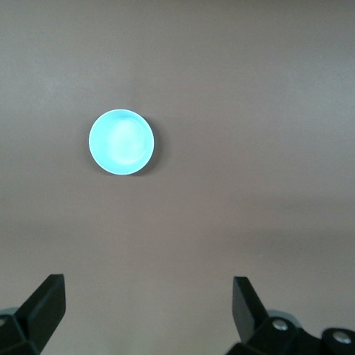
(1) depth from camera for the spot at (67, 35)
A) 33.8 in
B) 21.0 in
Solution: B
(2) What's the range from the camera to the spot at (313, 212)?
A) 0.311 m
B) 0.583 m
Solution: B
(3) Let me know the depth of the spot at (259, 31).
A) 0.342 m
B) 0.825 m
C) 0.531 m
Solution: C
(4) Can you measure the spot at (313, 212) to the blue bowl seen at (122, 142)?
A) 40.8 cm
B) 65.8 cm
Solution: A
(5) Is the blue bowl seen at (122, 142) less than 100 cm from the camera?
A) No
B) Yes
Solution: B
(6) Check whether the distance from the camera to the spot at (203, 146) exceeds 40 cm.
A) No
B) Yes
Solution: B
